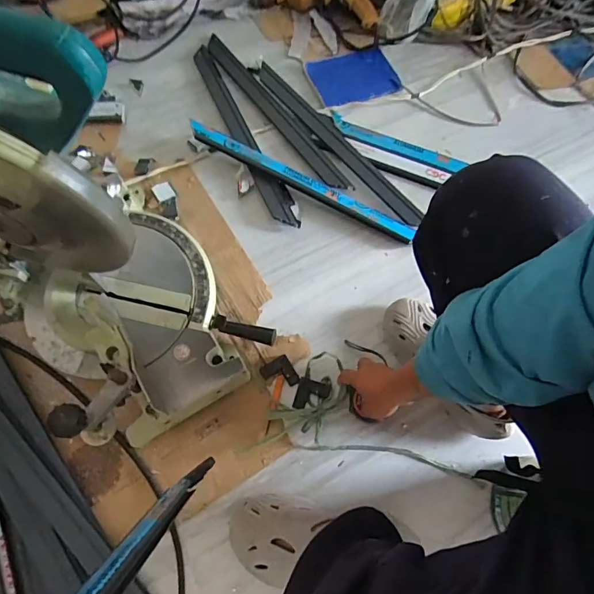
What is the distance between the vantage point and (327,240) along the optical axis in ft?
2.810

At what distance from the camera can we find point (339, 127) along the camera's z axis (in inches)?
37.89

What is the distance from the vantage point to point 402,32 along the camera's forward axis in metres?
1.077

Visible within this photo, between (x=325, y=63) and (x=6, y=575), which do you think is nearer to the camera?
(x=6, y=575)

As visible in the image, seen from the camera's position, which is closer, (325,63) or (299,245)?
(299,245)

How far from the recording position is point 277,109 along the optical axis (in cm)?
96.8

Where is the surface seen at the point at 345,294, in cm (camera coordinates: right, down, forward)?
(9.4, -0.5, 82.1)

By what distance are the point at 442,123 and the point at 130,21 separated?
783 millimetres

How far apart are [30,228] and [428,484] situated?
0.674 m

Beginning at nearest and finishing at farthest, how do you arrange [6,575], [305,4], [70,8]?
1. [6,575]
2. [70,8]
3. [305,4]

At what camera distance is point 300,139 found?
0.938 m

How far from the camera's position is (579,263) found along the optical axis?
28.3 cm

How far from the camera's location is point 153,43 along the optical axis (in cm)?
105.2

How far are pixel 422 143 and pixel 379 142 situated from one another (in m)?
0.105

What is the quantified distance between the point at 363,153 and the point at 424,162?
0.440 feet

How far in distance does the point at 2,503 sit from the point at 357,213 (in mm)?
777

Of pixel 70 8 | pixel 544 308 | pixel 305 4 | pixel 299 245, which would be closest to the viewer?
pixel 544 308

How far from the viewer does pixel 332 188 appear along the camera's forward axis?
2.870ft

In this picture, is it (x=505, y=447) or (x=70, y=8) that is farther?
(x=70, y=8)

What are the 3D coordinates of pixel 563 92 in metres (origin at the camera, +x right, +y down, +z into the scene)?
(0.670, -0.514, 1.073)

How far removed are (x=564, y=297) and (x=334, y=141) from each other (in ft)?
2.412

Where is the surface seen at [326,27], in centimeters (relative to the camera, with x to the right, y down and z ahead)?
(7.6, -68.5, 108.2)

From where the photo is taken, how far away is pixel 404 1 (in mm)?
1043
